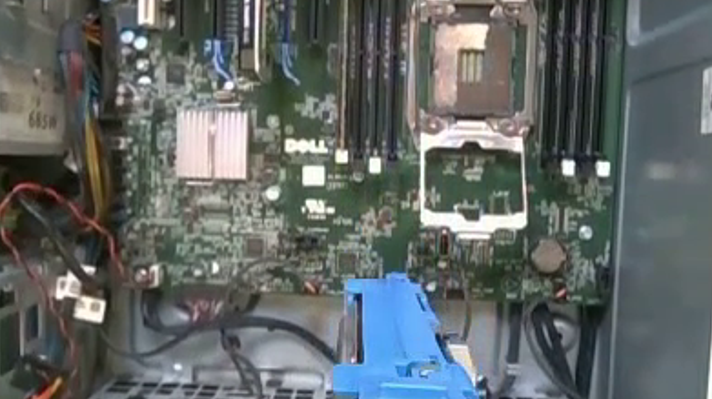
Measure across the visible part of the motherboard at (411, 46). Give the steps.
True size ≈ 31.4 cm
Opposite edges: (104, 36), (619, 53)
Size in the image = √((619 − 104)² + (53 − 36)²) = 515 px
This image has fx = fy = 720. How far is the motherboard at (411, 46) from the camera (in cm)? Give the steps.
Distance = focal length × true size ÷ size in the image = 720 × 31.4 ÷ 515 = 43.9 cm
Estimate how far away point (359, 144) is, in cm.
44.1
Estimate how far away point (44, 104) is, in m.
0.395
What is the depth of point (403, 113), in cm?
43.9
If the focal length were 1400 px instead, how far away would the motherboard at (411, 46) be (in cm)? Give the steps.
Distance = focal length × true size ÷ size in the image = 1400 × 31.4 ÷ 515 = 85.4 cm
